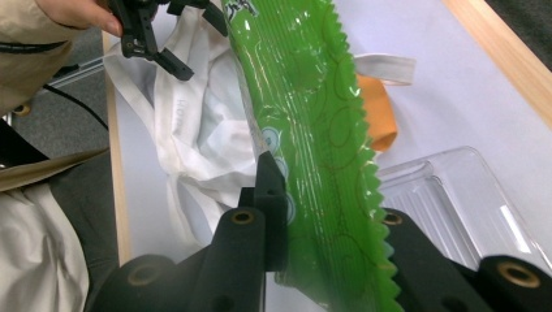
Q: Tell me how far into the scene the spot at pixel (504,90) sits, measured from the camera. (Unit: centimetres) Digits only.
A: 34.6
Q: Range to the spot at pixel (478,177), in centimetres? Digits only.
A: 31.0
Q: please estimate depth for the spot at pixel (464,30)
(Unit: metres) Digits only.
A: 0.383
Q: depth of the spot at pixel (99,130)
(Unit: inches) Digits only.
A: 47.2
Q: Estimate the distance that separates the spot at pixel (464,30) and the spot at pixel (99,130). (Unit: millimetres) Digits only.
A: 1297
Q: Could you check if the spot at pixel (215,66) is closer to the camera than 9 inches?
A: no
